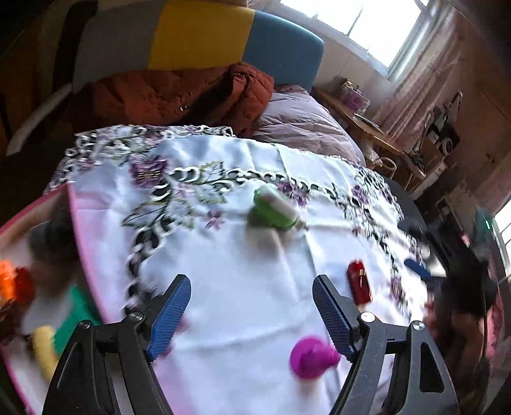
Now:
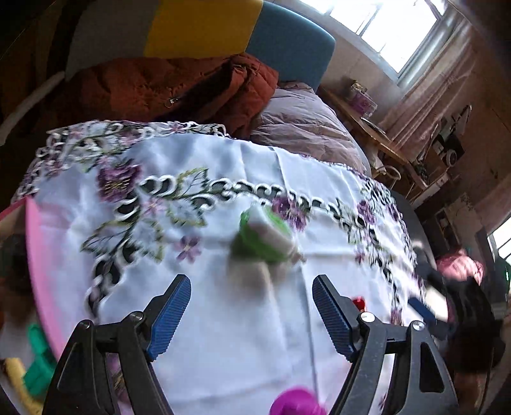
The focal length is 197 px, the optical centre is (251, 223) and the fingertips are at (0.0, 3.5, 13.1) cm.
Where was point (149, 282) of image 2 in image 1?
[184, 244]
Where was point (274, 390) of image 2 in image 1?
[291, 336]
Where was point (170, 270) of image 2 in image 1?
[201, 235]
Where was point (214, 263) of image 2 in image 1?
[235, 230]
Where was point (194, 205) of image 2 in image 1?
[215, 188]
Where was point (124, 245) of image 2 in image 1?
[161, 218]
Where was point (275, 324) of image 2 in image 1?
[288, 279]
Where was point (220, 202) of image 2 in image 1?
[236, 186]
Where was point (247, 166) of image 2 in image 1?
[254, 159]
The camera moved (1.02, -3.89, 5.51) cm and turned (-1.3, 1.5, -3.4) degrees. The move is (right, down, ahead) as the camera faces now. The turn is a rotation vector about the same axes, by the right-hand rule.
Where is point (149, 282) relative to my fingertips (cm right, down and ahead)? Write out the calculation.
In image 1: (184, 244)
Lens distortion: too large to triangulate
Depth ≈ 15.7 cm
Right of the camera ≈ -9.3 cm
Down from the camera ≈ 5.5 cm
Offset = (right, down, depth) - fingertips = (-9.3, 5.5, 15.7) - (0.0, 3.5, 13.1) = (-9.3, 2.0, 2.6) cm
Is that point where the fingertips would close? no
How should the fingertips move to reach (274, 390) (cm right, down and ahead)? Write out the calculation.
In image 1: (291, 336)
Lens distortion: too large to triangulate
Depth ≈ 14.2 cm
Right of the camera ≈ 2.3 cm
Down from the camera ≈ 16.6 cm
Offset = (right, down, depth) - fingertips = (2.3, 16.6, 14.2) - (0.0, 3.5, 13.1) = (2.3, 13.1, 1.1) cm
Is that point where the fingertips would close? no
